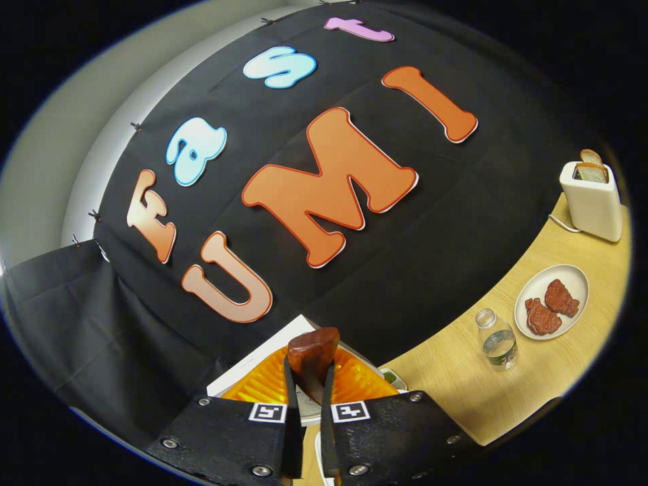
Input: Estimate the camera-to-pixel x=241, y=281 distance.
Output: Approximately 593 millimeters.
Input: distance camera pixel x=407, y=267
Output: It's 530 millimeters away.
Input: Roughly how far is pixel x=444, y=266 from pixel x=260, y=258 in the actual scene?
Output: approx 506 millimeters
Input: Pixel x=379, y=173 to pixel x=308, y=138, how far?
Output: approx 202 millimeters
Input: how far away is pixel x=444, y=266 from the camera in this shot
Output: It's 520 millimeters away.
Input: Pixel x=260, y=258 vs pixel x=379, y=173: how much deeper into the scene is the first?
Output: Around 82 millimeters, I think.
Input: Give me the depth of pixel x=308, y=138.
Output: Roughly 477 millimeters from the viewpoint.
